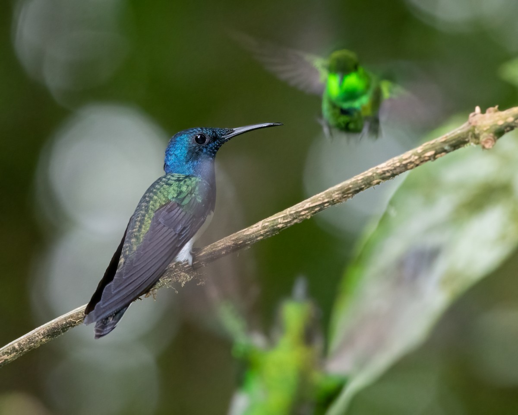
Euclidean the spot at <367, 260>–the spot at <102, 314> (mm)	112
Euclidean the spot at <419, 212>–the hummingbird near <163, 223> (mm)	101
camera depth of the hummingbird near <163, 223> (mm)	271
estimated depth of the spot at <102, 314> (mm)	230
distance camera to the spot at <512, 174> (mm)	287
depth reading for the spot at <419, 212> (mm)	297
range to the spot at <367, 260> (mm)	296
